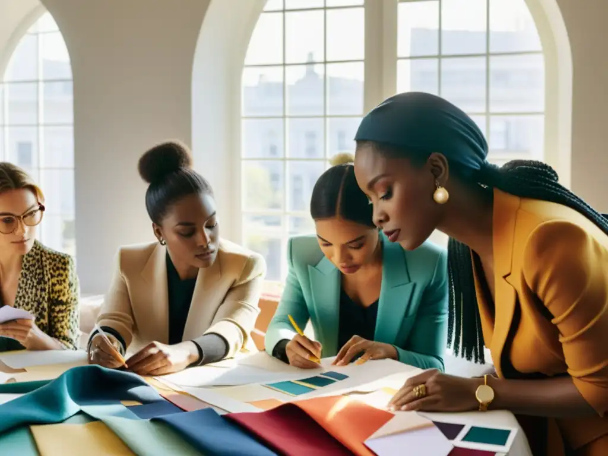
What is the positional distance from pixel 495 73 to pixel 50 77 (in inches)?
114

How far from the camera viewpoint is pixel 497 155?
140 inches

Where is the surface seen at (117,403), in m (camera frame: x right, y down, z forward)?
(-0.39, 0.37, 1.50)

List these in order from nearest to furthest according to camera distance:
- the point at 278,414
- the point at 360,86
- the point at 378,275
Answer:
the point at 278,414
the point at 378,275
the point at 360,86

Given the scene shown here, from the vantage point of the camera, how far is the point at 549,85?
3.41 meters

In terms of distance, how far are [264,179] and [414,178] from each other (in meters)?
2.66

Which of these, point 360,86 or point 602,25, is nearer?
point 602,25

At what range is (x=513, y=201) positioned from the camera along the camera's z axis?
58.6 inches

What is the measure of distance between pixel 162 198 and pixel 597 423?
1398mm

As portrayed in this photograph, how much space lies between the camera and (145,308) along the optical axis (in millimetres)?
2314

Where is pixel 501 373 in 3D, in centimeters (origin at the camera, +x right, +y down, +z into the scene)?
(43, 32, 155)

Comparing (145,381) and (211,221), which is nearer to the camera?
(145,381)

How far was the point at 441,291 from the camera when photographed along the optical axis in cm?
217

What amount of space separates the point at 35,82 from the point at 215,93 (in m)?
1.51

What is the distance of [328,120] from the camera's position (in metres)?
3.90

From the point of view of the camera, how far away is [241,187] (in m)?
4.12

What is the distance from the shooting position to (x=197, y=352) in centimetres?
196

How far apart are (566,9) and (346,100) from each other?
121 centimetres

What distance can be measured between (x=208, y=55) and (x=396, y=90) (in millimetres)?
1041

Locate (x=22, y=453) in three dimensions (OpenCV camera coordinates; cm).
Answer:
(-48, 38, 121)

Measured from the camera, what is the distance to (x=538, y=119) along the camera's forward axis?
348 centimetres

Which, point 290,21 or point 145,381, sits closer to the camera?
point 145,381

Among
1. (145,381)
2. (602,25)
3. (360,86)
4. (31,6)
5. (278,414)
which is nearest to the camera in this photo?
(278,414)
